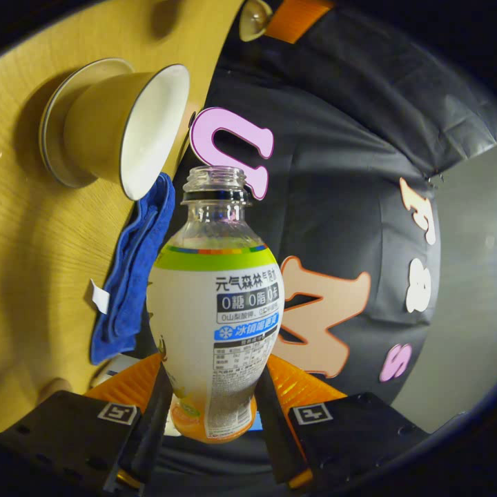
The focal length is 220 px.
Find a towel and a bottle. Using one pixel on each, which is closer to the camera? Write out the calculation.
Towel: pixel (131, 276), depth ≈ 35.5 cm
Bottle: pixel (215, 310), depth ≈ 7.6 cm
Compare the depths: 7.6 < 35.5
Answer: bottle
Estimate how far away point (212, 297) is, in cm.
7.6
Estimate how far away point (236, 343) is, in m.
0.078
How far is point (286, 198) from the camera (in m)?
0.678
